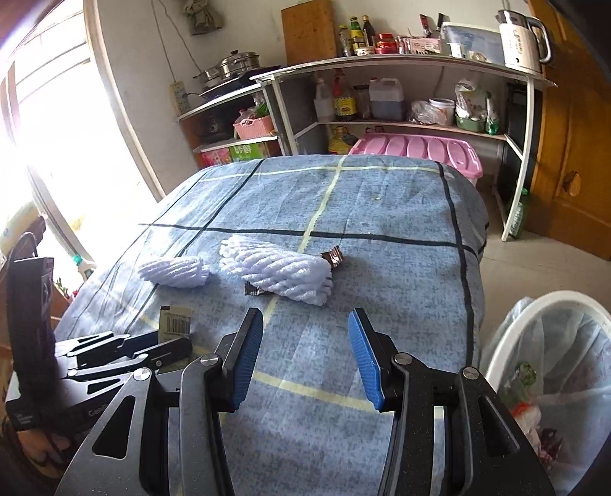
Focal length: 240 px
- closer to camera: the point at (x=363, y=233) or the point at (x=220, y=155)?
- The point at (x=363, y=233)
- For this image, is the camera closer to the point at (x=425, y=223) or not, when compared with the point at (x=173, y=129)? Return a boolean.
- True
- Tell me the distance from the viewpoint to the point at (x=379, y=96). I need it in millimeters.
- Around 876 mm
- Given the point at (x=468, y=268) and the point at (x=226, y=158), return the one farther from the camera.
- The point at (x=226, y=158)
- I'd like to know the distance between the point at (x=173, y=129) and the point at (x=425, y=223). I need it in millimeters.
- Around 1489 mm
